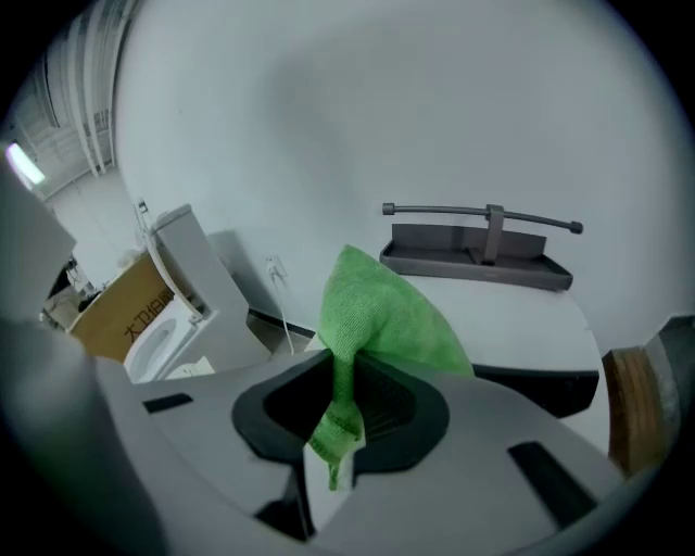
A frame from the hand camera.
the surface at [475, 152] depth from viewpoint (mm): 161
camera depth of the surface at [337, 323] (mm): 104
distance camera to the surface at [396, 319] (mm): 108
distance from camera to the surface at [206, 351] (mm): 409
range to the surface at [428, 250] (mm): 267
the surface at [320, 148]/the surface at [425, 133] farther from lens: surface at [320, 148]
